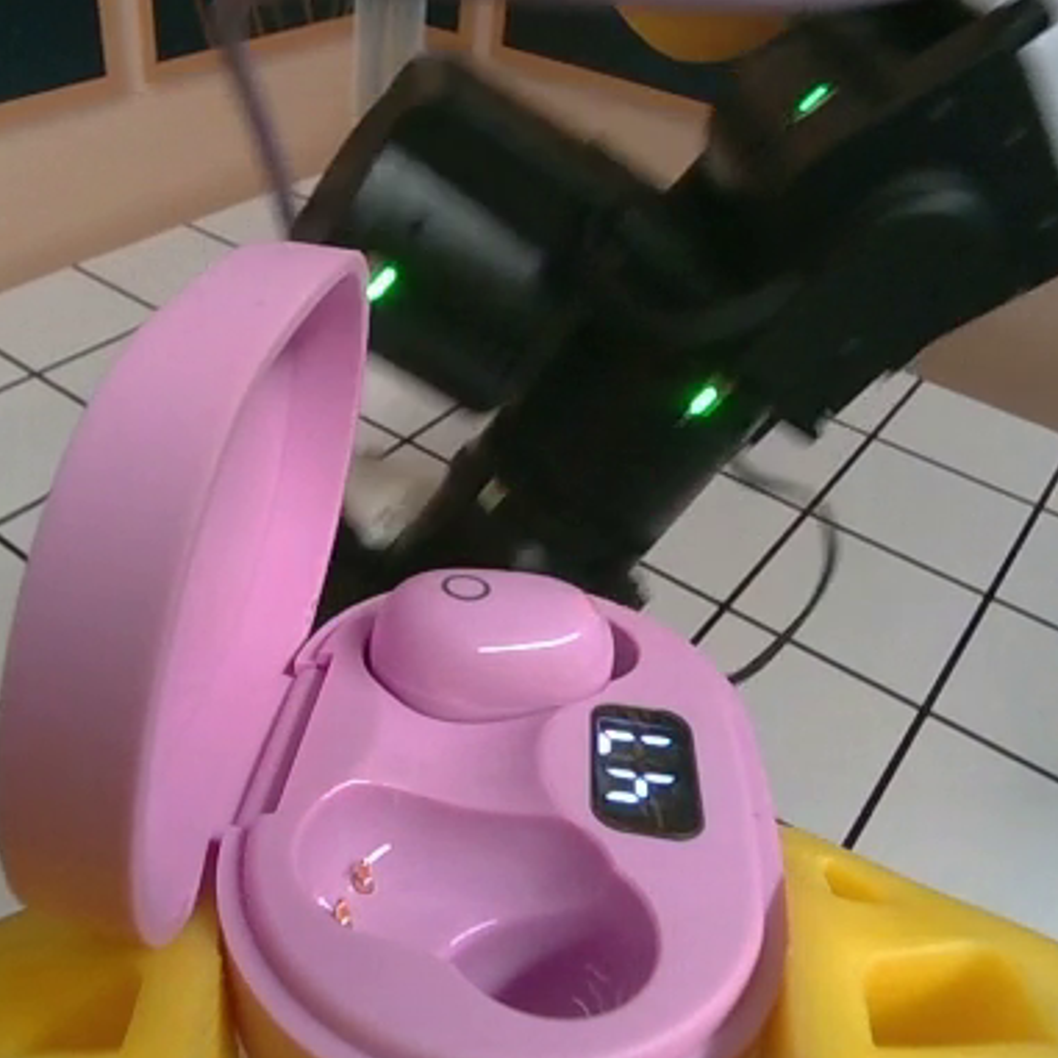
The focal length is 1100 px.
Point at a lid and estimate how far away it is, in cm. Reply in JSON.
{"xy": [179, 562], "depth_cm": 5.4}
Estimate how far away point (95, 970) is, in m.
0.07
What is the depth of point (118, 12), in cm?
71.8
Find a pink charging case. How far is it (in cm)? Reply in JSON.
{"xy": [476, 815], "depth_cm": 8.1}
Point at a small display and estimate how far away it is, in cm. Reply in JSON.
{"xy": [642, 770], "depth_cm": 8.5}
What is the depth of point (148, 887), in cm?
6.4
